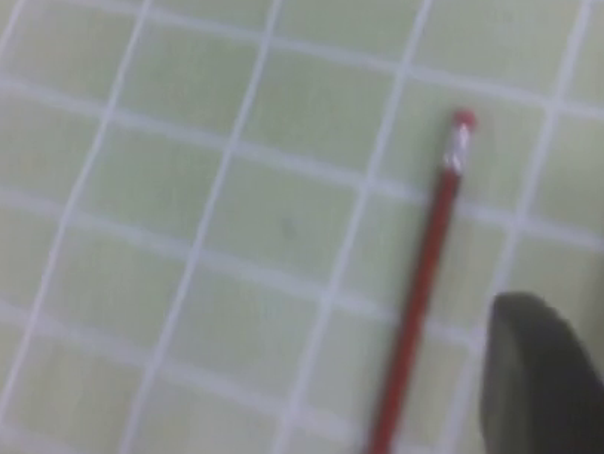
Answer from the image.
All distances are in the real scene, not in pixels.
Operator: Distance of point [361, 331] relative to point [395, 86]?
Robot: approx. 8.0 centimeters
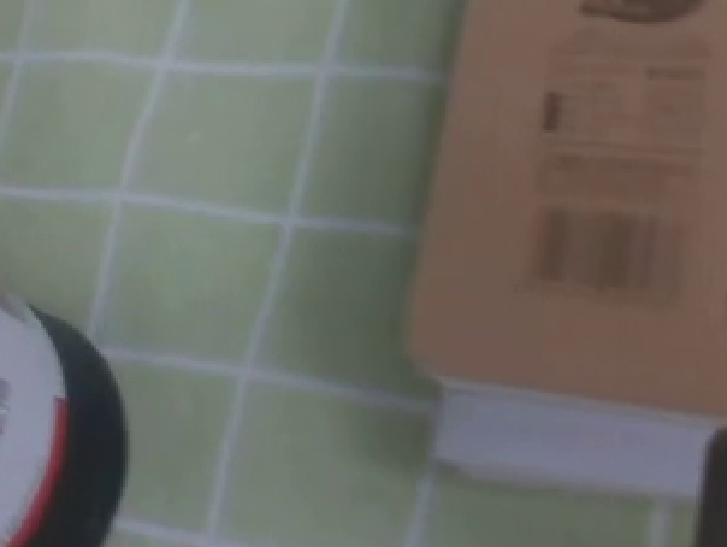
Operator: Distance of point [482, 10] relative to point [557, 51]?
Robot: approx. 1.9 centimeters
